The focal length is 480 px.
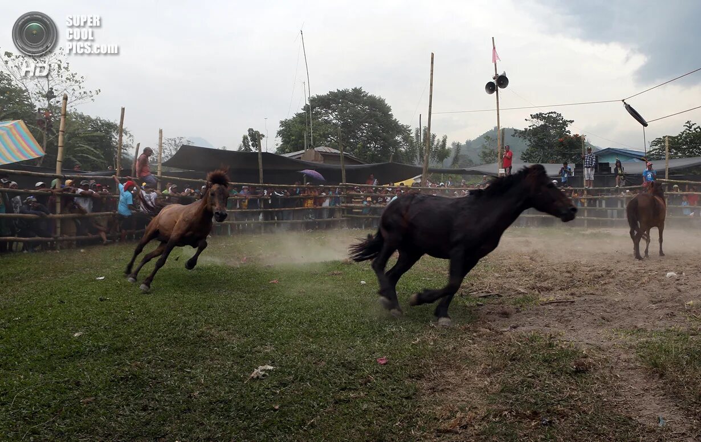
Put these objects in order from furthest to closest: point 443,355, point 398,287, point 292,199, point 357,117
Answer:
point 357,117, point 292,199, point 398,287, point 443,355

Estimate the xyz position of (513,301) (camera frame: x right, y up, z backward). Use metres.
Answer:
(2.54, -1.26, -7.39)

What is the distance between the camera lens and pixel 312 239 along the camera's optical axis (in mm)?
16219

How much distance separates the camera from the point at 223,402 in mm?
4148

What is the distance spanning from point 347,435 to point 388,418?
1.32 feet

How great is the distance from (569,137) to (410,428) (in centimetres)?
4050

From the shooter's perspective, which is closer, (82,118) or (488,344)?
(488,344)

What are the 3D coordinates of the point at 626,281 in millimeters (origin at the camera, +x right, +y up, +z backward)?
(4847, -1060, -8344)

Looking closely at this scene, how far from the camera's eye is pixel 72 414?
388 cm

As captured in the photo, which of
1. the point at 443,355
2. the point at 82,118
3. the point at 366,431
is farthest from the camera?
the point at 82,118

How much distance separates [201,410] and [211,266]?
6670 mm

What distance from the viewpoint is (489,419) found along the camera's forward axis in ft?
12.7

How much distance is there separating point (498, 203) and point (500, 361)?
8.10 ft

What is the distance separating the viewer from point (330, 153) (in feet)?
99.4

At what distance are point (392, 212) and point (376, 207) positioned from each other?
1347 cm

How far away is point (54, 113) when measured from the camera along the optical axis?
3061cm

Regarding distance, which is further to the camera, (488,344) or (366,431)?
(488,344)

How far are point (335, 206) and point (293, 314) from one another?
45.7ft

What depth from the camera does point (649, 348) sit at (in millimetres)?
4832

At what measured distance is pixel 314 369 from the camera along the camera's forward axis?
4750 mm

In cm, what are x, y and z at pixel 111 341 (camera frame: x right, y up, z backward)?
(-265, -134, -528)

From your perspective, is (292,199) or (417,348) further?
(292,199)

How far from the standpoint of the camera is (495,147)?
68.2 meters
